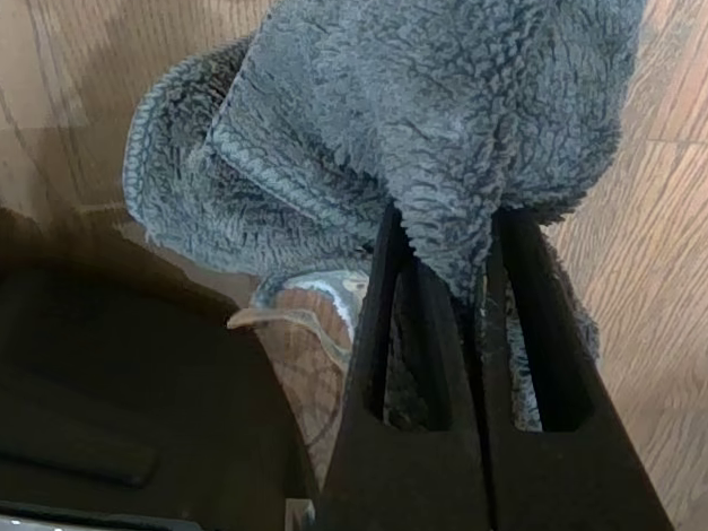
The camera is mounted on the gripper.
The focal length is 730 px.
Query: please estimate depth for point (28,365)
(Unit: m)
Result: roughly 0.457 meters
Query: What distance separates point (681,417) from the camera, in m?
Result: roughly 0.706 meters
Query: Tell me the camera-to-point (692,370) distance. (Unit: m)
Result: roughly 0.655 meters
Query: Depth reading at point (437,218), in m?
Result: roughly 0.092 meters
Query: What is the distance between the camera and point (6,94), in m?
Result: roughly 0.461 meters
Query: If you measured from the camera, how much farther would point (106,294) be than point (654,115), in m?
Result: roughly 0.080 meters
